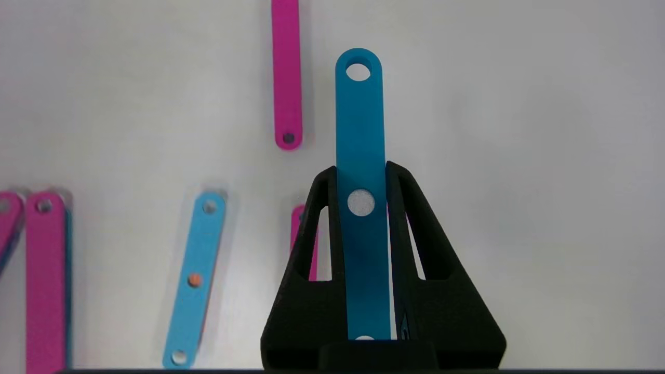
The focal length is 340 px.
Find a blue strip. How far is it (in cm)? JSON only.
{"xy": [190, 307], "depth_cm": 22.4}
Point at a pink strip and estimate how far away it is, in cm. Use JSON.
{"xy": [284, 139], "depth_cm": 24.5}
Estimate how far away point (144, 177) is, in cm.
23.4
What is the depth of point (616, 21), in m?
0.320
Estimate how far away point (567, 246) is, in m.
0.293
